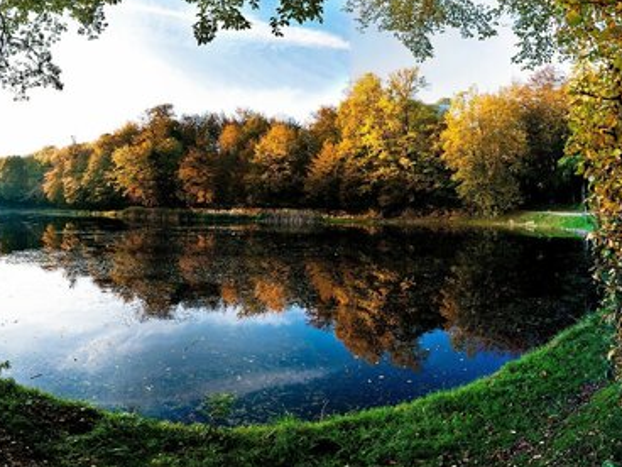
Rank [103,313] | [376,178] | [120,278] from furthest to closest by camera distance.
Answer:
[376,178]
[120,278]
[103,313]

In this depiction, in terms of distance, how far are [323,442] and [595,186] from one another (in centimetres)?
581

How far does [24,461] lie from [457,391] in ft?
25.2

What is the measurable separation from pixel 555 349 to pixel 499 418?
4.15 m

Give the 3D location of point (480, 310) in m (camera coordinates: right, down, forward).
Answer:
(5.71, 2.60, 20.11)

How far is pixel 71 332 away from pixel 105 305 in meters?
3.44

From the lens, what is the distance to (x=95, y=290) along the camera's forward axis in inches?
901

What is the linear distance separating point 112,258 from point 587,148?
30.8 meters

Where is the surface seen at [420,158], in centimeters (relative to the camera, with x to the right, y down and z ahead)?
(1148, -816, 6144)

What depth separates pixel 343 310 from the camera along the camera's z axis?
65.4ft

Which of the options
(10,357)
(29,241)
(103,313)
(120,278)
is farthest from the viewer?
(29,241)

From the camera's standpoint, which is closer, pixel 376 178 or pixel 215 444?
pixel 215 444

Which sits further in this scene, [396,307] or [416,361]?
[396,307]

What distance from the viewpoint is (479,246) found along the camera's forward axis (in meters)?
37.6

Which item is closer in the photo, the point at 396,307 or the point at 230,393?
the point at 230,393

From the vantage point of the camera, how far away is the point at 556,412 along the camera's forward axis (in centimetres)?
915

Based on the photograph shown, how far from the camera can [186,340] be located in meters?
16.2

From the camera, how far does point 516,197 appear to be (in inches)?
2253

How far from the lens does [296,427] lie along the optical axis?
9.65 metres

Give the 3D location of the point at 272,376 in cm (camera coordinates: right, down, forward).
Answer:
(-96, 344, 1364)

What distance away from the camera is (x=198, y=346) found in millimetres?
15772

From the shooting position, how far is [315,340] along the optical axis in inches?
650

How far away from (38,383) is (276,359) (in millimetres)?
5901
